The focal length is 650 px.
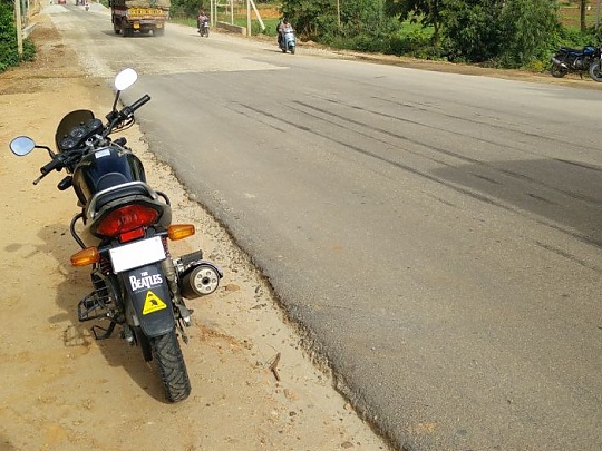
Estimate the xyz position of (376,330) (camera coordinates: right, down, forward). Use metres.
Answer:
(0.47, 0.65, 4.20)

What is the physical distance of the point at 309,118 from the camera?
11.4 meters

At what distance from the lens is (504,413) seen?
11.0 ft

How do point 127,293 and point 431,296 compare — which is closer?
point 127,293

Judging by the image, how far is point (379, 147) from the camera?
907 cm

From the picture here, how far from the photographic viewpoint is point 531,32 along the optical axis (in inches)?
846

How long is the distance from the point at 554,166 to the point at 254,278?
448 cm

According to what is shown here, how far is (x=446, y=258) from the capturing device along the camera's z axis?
17.3ft

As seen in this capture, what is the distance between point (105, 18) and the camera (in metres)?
60.8

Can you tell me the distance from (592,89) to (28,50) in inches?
755

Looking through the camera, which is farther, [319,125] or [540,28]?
[540,28]

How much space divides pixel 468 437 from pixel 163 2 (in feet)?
125

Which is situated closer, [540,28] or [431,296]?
[431,296]

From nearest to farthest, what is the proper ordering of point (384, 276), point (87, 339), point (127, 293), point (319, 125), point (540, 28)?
point (127, 293), point (87, 339), point (384, 276), point (319, 125), point (540, 28)

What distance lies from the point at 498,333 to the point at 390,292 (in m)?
0.85

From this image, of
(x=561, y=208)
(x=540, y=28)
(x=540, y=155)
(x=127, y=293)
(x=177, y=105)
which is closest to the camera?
(x=127, y=293)

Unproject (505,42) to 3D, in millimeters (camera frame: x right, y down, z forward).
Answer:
(7113, -6377, 22836)

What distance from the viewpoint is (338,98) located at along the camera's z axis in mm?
13703

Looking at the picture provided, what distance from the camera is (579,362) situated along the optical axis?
3.79m

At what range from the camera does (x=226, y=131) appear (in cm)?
1054

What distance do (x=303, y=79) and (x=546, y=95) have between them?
6166 millimetres

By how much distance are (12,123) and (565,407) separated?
34.6ft

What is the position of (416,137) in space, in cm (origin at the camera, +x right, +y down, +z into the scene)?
(168, -129, 962)
